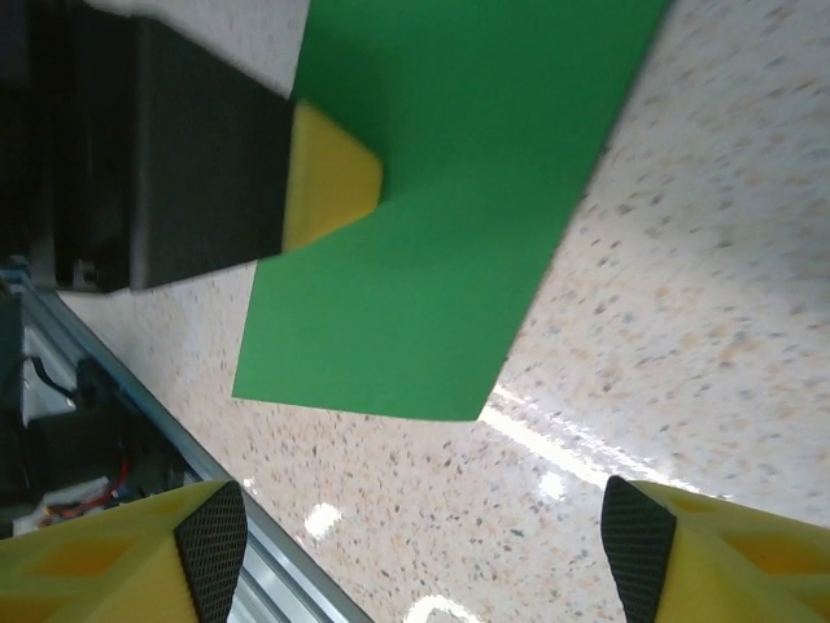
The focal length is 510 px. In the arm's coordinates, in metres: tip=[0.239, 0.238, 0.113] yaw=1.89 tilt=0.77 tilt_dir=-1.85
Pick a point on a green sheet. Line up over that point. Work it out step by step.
Green sheet: pixel (350, 297)
Spot straight below the gripper: (614, 401)
Error right in the image ≈ -0.065 m
Error up in the image ≈ 0.037 m
Image right, in the arm's axes = (cos(yaw), sin(yaw)) = (cos(1.89), sin(1.89)) = (-0.314, 0.949)
Image up, in the arm's axes = (-sin(yaw), cos(yaw)) = (-0.949, -0.314)
Move = error right × image right + error up × image up = -0.065 × (-0.314, 0.949) + 0.037 × (-0.949, -0.314) = (-0.015, -0.073) m
New position = tip + move = (0.239, 0.238) + (-0.015, -0.073) = (0.224, 0.165) m
Distance to move = √((-0.015)² + (-0.073)²) = 0.075 m
Lined up before the move (within 0.02 m)? 0.075 ≥ 0.02, so no
